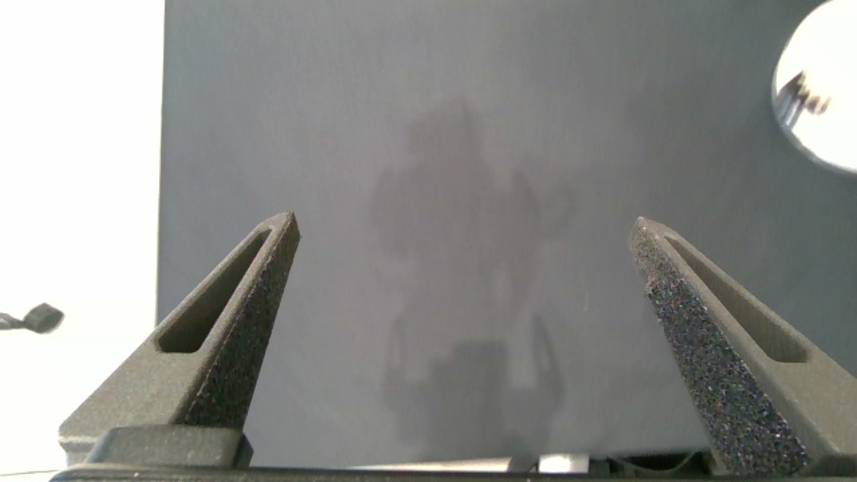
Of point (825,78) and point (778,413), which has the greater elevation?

point (778,413)

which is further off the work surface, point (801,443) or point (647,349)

point (801,443)

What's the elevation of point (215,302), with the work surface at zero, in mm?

approximately 263 millimeters

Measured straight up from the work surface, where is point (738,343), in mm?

approximately 263 millimeters

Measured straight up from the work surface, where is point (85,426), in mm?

approximately 288 millimeters

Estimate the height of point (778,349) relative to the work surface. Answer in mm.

approximately 258 millimeters

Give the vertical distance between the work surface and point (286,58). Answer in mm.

approximately 0 millimeters

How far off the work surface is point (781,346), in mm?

approximately 259 millimeters

